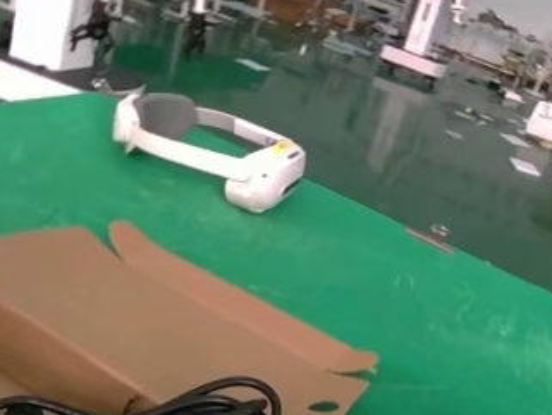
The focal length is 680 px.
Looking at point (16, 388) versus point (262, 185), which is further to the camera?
point (262, 185)

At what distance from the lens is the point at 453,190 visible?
355.1 cm

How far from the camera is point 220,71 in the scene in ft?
15.142

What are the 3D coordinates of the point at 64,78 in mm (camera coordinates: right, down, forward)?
(-785, -484, 2610)

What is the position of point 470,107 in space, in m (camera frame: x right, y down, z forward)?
(1.583, -0.813, 5.358)

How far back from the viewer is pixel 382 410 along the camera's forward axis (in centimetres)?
56.3

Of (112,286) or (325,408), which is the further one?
(112,286)

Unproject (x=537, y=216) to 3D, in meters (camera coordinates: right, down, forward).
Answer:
(1.393, 0.046, 3.473)

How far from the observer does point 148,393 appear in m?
0.468

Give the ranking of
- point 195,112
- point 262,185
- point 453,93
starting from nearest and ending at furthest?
point 262,185
point 195,112
point 453,93

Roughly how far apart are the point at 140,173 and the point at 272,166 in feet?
0.570

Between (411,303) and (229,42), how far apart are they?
196.19 inches

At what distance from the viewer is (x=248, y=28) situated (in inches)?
238.22

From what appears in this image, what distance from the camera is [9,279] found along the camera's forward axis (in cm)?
54.5

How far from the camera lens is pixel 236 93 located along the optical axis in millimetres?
4217

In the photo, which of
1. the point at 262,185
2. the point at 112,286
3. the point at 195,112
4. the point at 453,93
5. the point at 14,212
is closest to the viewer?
the point at 112,286

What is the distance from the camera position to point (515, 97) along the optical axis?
5947 millimetres

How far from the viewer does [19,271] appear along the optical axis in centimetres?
55.9

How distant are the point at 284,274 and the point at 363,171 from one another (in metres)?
2.836

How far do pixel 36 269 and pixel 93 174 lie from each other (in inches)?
11.29

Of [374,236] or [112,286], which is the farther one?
[374,236]

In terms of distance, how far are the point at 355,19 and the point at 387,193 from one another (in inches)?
139.34

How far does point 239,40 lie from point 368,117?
1.665 meters
